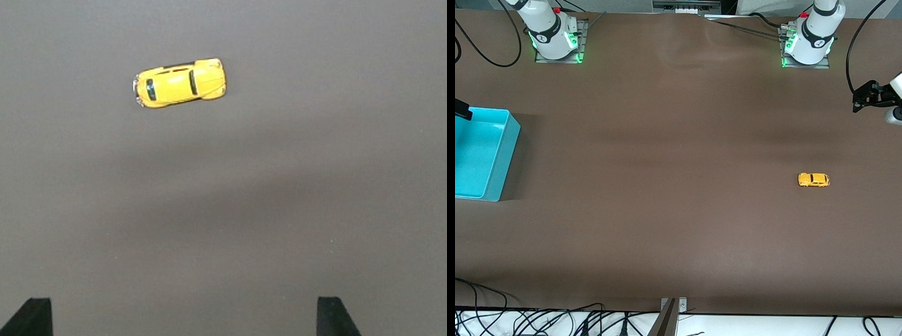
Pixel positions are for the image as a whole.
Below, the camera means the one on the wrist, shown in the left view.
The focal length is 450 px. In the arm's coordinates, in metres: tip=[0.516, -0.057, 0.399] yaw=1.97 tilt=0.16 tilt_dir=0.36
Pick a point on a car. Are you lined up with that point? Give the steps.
Car: pixel (178, 81)
Spot straight below the gripper: (207, 105)
Gap right in the picture ≈ -0.032 m
Gap up in the picture ≈ 0.034 m
Picture right, in the arm's axes = (cos(yaw), sin(yaw)) = (cos(1.97), sin(1.97)) = (-0.389, 0.921)
Picture up, in the arm's axes = (-sin(yaw), cos(yaw)) = (-0.921, -0.389)
Move = gap right × picture right + gap up × picture up = -0.032 × (-0.389, 0.921) + 0.034 × (-0.921, -0.389) = (-0.019, -0.043) m
Goal = tip + move = (0.516, -0.057) + (-0.019, -0.043) = (0.497, -0.100) m
Distance to move = √((-0.019)² + (-0.043)²) = 0.047 m
Lined up (within 0.02 m)? 0.047 ≥ 0.02, so no
